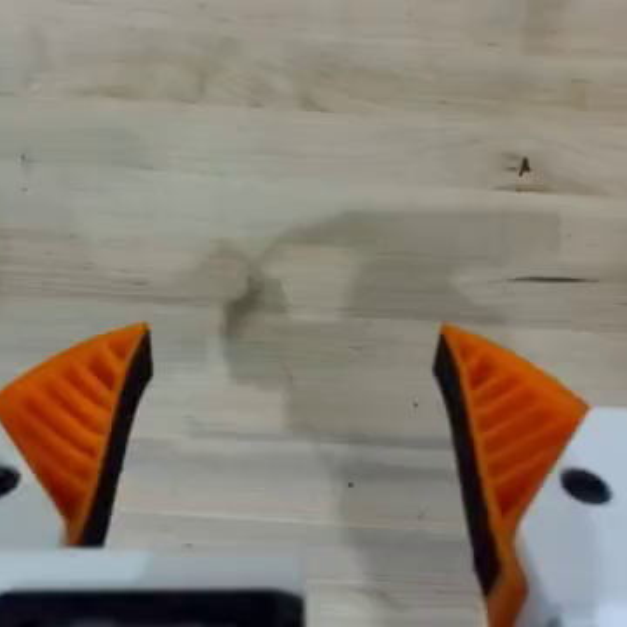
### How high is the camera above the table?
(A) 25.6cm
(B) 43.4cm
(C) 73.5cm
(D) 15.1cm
(B)

